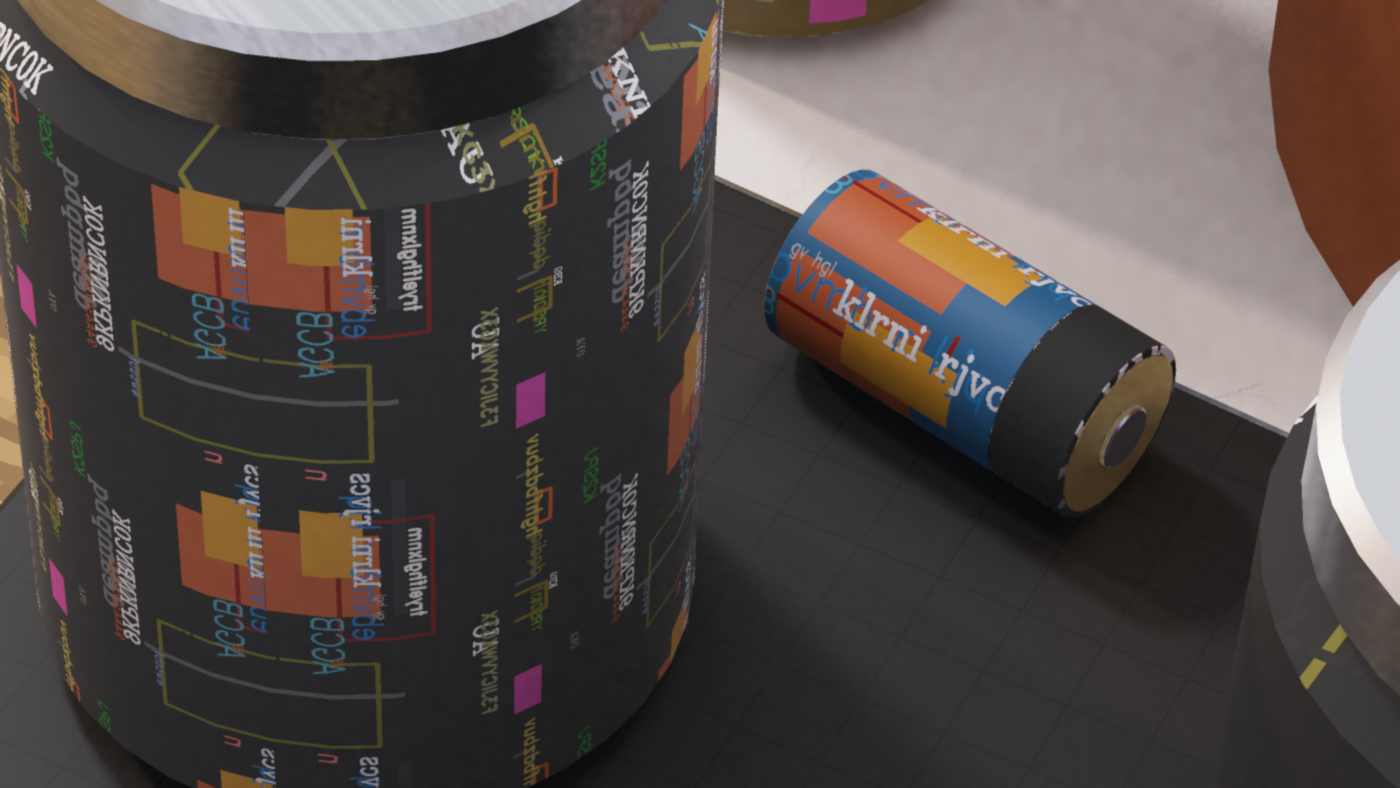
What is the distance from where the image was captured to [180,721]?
530 mm

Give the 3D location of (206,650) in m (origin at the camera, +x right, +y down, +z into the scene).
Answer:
(-0.058, 0.030, 0.518)

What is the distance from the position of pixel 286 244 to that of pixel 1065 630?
5.74 inches

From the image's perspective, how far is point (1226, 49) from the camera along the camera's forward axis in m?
0.646

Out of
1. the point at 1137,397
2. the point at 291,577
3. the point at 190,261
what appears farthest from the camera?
the point at 1137,397

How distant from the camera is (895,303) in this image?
0.577 metres

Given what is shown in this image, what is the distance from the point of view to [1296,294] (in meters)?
0.612

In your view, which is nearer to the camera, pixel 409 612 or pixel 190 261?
pixel 190 261

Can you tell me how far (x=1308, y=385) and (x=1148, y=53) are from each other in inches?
2.71

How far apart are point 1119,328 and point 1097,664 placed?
1.73 inches

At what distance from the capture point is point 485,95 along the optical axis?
1.505 ft

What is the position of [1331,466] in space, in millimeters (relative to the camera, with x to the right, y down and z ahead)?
(61, 7, 427)

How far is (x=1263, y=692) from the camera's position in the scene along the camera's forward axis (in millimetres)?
444

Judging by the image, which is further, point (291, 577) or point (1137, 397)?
point (1137, 397)

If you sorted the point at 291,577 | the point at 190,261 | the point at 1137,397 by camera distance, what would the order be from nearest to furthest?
the point at 190,261
the point at 291,577
the point at 1137,397

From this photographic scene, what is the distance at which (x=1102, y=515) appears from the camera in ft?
1.913

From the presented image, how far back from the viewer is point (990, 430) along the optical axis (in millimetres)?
572

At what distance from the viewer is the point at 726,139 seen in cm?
62.9

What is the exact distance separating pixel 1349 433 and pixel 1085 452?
0.466ft

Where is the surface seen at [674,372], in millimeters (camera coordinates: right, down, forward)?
(-3, -3, 513)

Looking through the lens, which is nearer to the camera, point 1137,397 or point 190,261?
point 190,261

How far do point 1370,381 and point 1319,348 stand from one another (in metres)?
0.172

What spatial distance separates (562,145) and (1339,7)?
16.1cm
